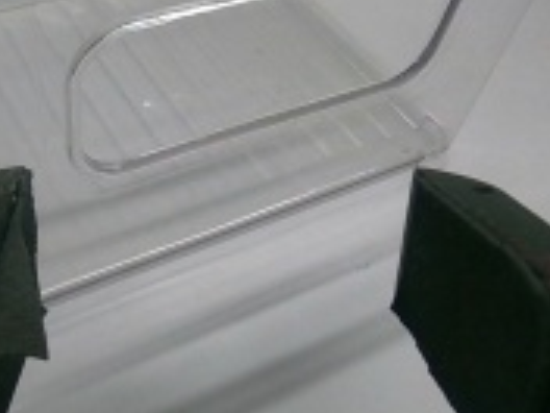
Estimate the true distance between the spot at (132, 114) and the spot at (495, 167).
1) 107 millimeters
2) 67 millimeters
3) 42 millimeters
1
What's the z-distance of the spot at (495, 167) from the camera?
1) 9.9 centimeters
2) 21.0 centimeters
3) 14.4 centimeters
2
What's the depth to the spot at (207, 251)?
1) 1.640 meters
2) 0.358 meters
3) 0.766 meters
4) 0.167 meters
4
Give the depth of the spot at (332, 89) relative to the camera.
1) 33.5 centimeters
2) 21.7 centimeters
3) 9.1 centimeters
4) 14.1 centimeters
2
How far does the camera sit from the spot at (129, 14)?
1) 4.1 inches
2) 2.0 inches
1
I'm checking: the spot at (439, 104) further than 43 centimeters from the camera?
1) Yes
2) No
2
